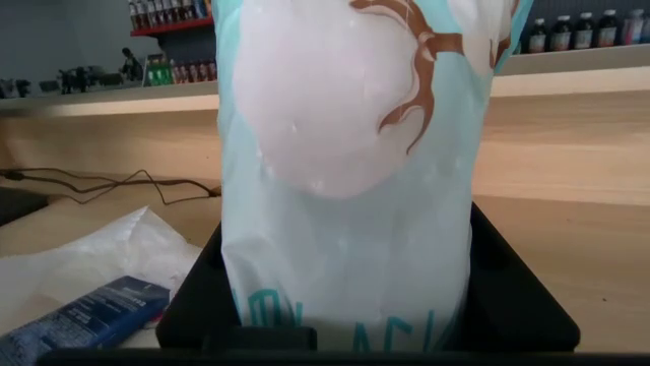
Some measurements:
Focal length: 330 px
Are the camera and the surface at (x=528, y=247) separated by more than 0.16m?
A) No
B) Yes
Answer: B
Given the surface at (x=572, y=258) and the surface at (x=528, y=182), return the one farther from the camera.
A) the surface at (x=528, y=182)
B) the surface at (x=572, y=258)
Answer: A
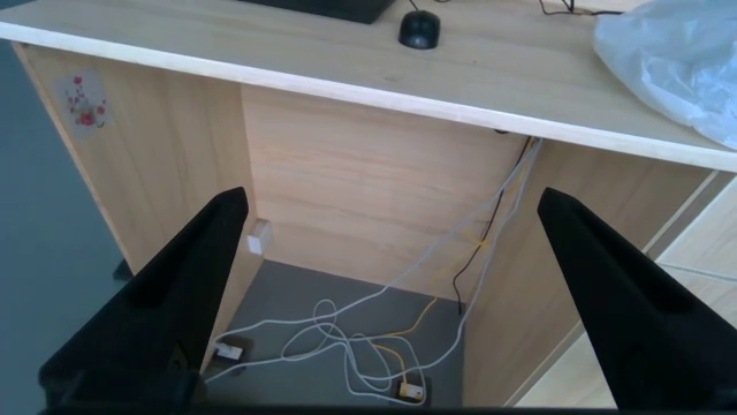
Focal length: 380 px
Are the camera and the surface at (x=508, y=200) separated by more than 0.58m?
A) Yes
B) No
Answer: A
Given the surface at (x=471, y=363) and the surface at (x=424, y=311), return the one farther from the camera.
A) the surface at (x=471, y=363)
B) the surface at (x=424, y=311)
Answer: B
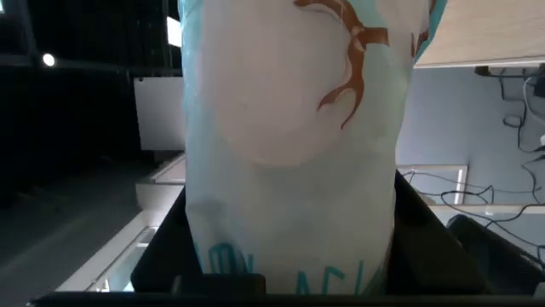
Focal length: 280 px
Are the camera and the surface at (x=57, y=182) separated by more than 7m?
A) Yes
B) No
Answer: B
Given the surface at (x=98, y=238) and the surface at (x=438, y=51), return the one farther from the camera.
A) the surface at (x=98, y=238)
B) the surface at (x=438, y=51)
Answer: A
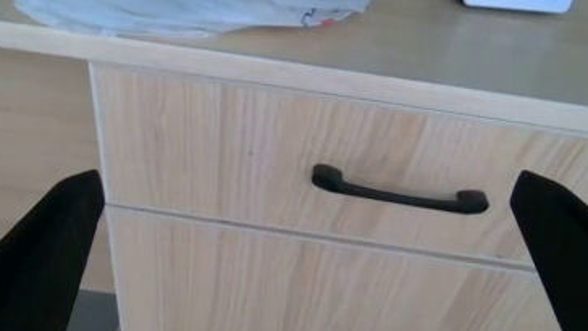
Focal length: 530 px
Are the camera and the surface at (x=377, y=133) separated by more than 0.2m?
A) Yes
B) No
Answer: A
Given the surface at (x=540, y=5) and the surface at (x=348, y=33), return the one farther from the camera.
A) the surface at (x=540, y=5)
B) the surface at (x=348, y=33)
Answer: A
